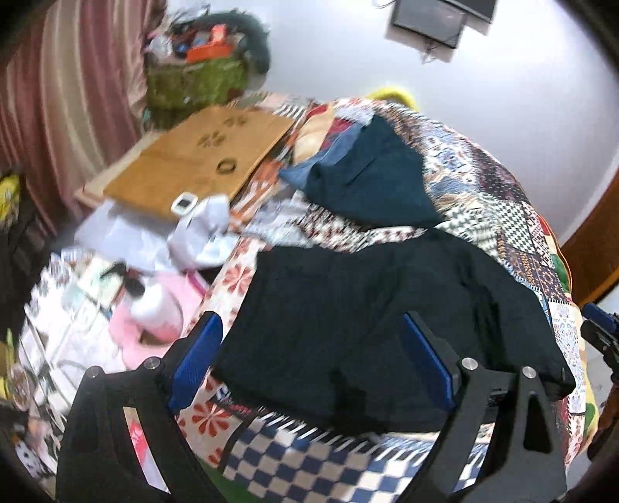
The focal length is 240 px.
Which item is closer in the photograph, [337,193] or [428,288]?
[428,288]

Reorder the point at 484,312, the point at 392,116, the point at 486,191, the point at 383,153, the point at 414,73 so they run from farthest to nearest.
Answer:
the point at 414,73
the point at 392,116
the point at 486,191
the point at 383,153
the point at 484,312

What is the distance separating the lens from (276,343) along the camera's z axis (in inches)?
7.96

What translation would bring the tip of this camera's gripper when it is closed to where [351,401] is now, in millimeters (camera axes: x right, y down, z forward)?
(31, 82, 24)

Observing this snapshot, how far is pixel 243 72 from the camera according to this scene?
1207 mm

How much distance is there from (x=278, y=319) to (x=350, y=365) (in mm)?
82

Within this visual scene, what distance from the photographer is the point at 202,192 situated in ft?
1.37

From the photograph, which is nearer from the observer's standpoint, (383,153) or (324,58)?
(383,153)

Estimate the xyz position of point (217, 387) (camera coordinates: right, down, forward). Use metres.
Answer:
(-0.091, 0.135, 0.192)

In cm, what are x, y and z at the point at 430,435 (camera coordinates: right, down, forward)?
(9.1, 14.1, 12.1)

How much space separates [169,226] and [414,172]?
0.58 meters

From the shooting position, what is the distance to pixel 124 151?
1002 millimetres

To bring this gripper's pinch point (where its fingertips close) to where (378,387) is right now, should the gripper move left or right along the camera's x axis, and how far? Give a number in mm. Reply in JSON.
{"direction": "right", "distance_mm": 54}

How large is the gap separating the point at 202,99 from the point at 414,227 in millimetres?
1347

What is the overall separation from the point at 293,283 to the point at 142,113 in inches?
60.27

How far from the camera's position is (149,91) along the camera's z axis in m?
1.03

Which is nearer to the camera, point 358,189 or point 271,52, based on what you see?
point 358,189

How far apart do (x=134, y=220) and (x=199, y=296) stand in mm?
290

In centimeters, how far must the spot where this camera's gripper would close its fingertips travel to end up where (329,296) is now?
11.5

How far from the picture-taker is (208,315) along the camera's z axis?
0.10m

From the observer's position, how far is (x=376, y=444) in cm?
12.6

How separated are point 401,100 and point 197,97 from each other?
1.24 metres

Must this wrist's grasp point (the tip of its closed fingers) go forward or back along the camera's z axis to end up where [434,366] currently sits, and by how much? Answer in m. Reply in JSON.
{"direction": "back", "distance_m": 0.059}

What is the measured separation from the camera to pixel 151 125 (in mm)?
1249

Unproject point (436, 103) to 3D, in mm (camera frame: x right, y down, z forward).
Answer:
(803, -935, 1152)

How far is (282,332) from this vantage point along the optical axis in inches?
8.32

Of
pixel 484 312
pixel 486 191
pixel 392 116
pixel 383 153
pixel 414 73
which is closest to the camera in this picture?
pixel 484 312
